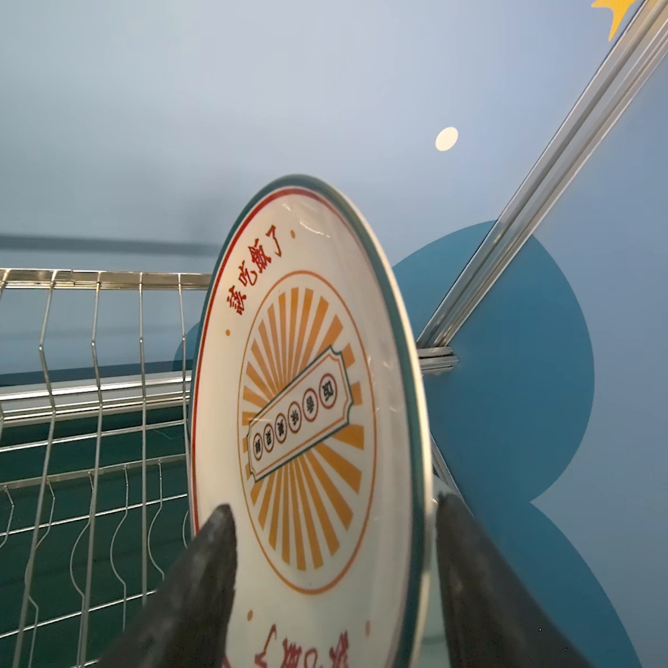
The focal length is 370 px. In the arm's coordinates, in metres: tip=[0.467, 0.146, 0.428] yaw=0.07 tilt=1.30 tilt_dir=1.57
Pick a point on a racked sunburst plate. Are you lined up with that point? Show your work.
Racked sunburst plate: at (307, 413)
Spot straight below the gripper: (268, 612)
Gap right in the image: about 0.001 m
Gap up in the image: about 0.052 m
Image right, in the arm's axes = (cos(yaw), sin(yaw)) = (cos(0.07), sin(0.07)) = (0.998, 0.070)
Image up, in the arm's axes = (-sin(yaw), cos(yaw)) = (-0.070, 0.998)
Move = gap right * image right + gap up * image up = 0.001 * (0.998, 0.070) + 0.052 * (-0.070, 0.998) = (-0.003, 0.052) m
Target = tip + move = (0.467, 0.146) + (-0.003, 0.052) = (0.464, 0.198) m
Length of the move = sqrt((-0.003)^2 + 0.052^2) = 0.052 m
Lined up (within 0.02 m)? 0.052 >= 0.02, so no
